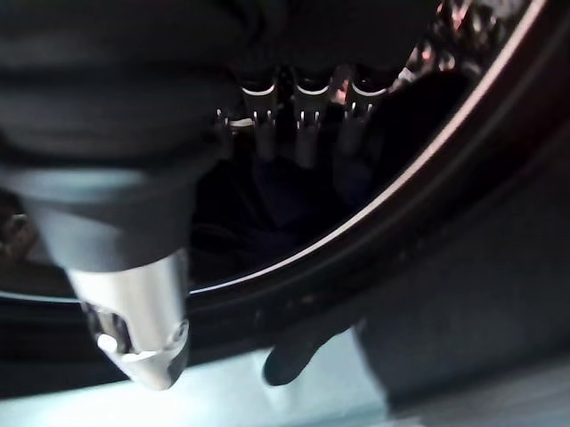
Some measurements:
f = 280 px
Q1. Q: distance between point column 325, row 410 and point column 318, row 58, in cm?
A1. 19.7

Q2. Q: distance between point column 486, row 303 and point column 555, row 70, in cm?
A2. 11.3

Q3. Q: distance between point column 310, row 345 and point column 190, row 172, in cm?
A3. 15.5

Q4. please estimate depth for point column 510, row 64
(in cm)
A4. 11.6

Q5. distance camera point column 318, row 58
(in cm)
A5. 7.0

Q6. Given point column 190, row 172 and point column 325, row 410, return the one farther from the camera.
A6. point column 325, row 410

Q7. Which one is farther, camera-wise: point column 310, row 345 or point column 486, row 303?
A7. point column 310, row 345

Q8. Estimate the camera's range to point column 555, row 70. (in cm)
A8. 11.4

